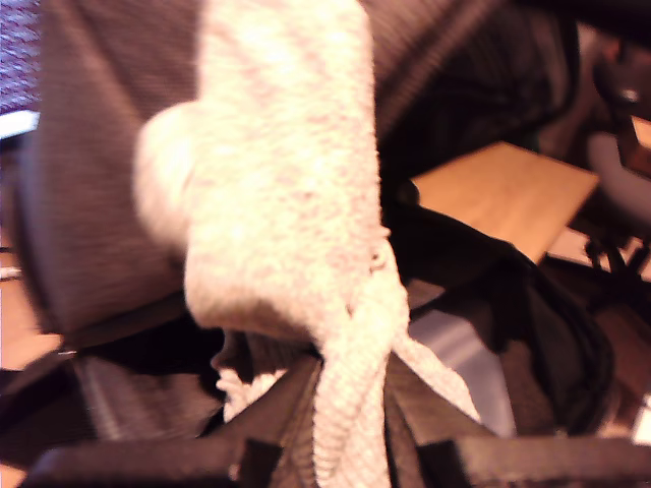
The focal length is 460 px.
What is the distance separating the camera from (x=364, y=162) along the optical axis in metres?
0.107

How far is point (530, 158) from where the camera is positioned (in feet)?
2.445

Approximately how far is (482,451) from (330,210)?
0.198ft

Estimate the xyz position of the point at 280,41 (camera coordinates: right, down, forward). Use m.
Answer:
(-0.013, -0.051, 0.112)

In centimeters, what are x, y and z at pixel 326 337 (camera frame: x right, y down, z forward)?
(-0.1, 1.9, 9.9)

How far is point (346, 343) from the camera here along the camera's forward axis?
9.8cm

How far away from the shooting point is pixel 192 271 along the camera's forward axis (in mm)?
105

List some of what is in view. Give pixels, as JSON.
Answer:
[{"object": "grey Google backpack", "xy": [91, 172]}]

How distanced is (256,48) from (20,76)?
49.2cm

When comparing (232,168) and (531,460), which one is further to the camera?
(232,168)

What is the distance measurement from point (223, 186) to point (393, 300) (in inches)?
1.90

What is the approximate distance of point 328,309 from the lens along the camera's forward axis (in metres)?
0.099

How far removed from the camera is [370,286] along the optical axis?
107 millimetres

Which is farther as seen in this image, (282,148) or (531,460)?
(282,148)

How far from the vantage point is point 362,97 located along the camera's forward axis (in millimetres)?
109

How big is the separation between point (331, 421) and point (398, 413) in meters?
0.013

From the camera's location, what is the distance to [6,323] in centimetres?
45.6
